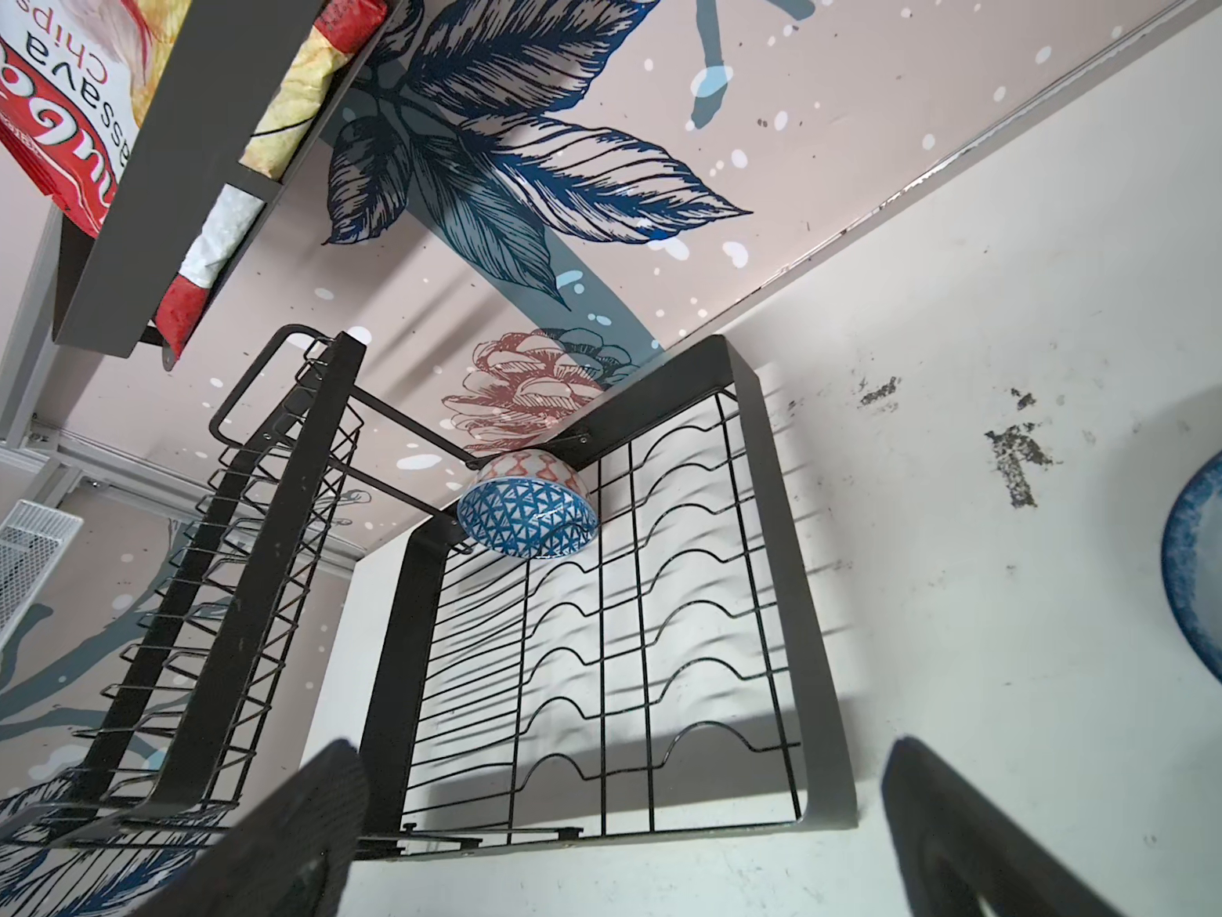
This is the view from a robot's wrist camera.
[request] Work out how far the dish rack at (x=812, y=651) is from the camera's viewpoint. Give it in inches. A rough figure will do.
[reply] Looks like 11 inches.
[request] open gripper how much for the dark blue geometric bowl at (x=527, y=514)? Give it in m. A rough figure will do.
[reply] That'd be about 0.11 metres.
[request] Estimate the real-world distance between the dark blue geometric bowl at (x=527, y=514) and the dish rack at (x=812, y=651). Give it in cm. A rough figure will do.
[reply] About 26 centimetres.
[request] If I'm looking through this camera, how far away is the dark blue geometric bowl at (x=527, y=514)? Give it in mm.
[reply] Its depth is about 449 millimetres.
